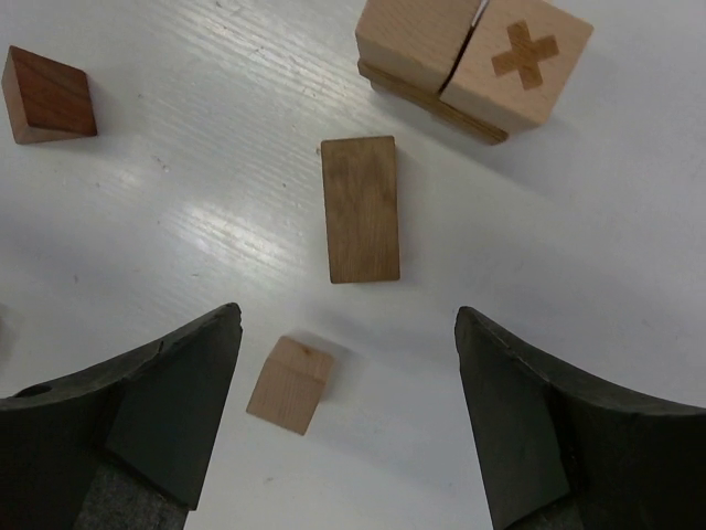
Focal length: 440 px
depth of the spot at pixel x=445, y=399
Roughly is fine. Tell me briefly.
The distance from the camera to the spot at pixel x=445, y=399 is 22 centimetres.
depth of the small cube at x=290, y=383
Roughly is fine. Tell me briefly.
The distance from the camera to the small cube at x=290, y=383 is 19 centimetres.
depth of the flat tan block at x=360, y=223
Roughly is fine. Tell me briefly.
The distance from the camera to the flat tan block at x=360, y=223 is 18 centimetres.
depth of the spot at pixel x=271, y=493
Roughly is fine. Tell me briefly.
The distance from the camera to the spot at pixel x=271, y=493 is 24 centimetres.
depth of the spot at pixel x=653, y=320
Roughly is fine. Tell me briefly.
The distance from the camera to the spot at pixel x=653, y=320 is 21 centimetres.
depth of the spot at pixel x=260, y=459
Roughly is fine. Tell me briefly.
The distance from the camera to the spot at pixel x=260, y=459 is 24 centimetres.
